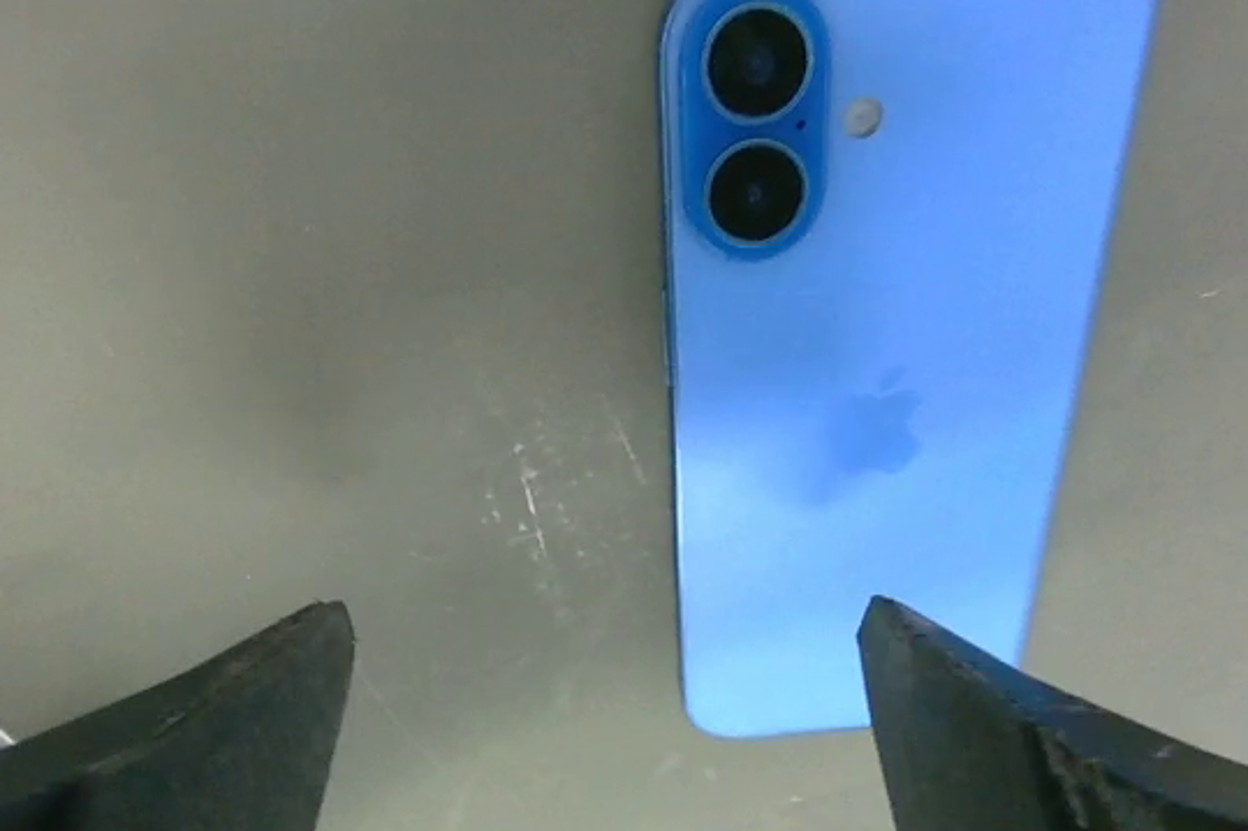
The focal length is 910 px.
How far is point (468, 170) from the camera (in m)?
0.141
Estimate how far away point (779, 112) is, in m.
0.129
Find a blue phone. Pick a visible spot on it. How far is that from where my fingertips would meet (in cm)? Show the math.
Where the fingertips would meet: pixel (601, 622), depth ≈ 14.9 cm
Blue phone: pixel (894, 135), depth ≈ 13.5 cm
Forward = object depth - fingertip depth = 13.5 - 14.9 = -1.4 cm
Right of the fingertips ≈ 4.4 cm
Down from the fingertips ≈ -7.5 cm
Straight-line distance = √(forward² + right² + down²) = √((-1.4)² + 4.4² + (-7.5)²) = 8.8 cm
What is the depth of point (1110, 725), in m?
0.092
